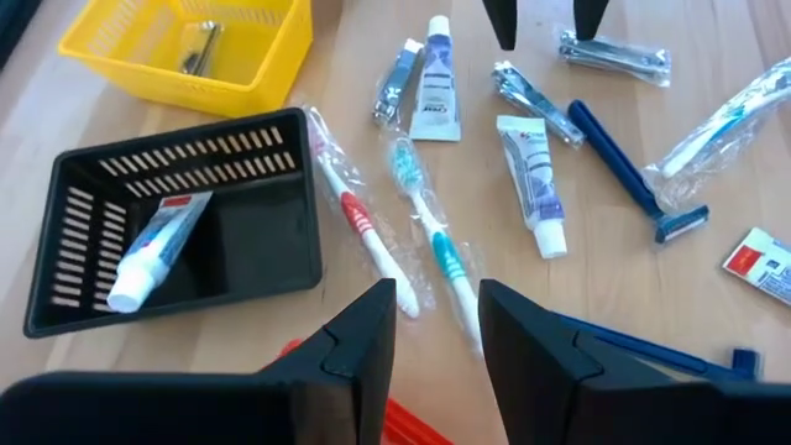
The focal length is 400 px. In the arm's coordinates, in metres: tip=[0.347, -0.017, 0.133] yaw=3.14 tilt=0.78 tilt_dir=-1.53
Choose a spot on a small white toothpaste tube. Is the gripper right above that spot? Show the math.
Small white toothpaste tube: at (155, 249)
Spot straight below the gripper: (429, 356)
Error right in the image ~ -0.152 m
Error up in the image ~ 0.054 m
Image right, in the arm's axes = (cos(yaw), sin(yaw)) = (cos(3.14), sin(3.14)) = (-1.000, 0.002)
Image up, in the arm's axes = (-sin(yaw), cos(yaw)) = (-0.002, -1.000)
Move = error right * image right + error up * image up = -0.152 * (-1.000, 0.002) + 0.054 * (-0.002, -1.000) = (0.152, -0.054) m
Goal = tip + move = (0.347, -0.017) + (0.152, -0.054) = (0.499, -0.071) m
Distance to move = sqrt(0.152**2 + (-0.054)**2) = 0.161 m
Lined up (within 0.02 m)? 0.161 >= 0.02, so no
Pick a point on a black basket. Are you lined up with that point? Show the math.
Black basket: at (251, 254)
Spot straight below the gripper: (429, 356)
Error right in the image ~ -0.116 m
Error up in the image ~ 0.066 m
Image right, in the arm's axes = (cos(yaw), sin(yaw)) = (cos(3.14), sin(3.14)) = (-1.000, 0.002)
Image up, in the arm's axes = (-sin(yaw), cos(yaw)) = (-0.002, -1.000)
Move = error right * image right + error up * image up = -0.116 * (-1.000, 0.002) + 0.066 * (-0.002, -1.000) = (0.116, -0.066) m
Goal = tip + move = (0.347, -0.017) + (0.116, -0.066) = (0.463, -0.083) m
Distance to move = sqrt(0.116**2 + (-0.066)**2) = 0.133 m
Lined up (within 0.02 m)? 0.133 >= 0.02, so no
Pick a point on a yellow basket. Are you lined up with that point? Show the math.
Yellow basket: at (125, 36)
Spot straight below the gripper: (429, 356)
Error right in the image ~ -0.226 m
Error up in the image ~ 0.232 m
Image right, in the arm's axes = (cos(yaw), sin(yaw)) = (cos(3.14), sin(3.14)) = (-1.000, 0.002)
Image up, in the arm's axes = (-sin(yaw), cos(yaw)) = (-0.002, -1.000)
Move = error right * image right + error up * image up = -0.226 * (-1.000, 0.002) + 0.232 * (-0.002, -1.000) = (0.226, -0.232) m
Goal = tip + move = (0.347, -0.017) + (0.226, -0.232) = (0.573, -0.249) m
Distance to move = sqrt(0.226**2 + (-0.232)**2) = 0.324 m
Lined up (within 0.02 m)? 0.324 >= 0.02, so no
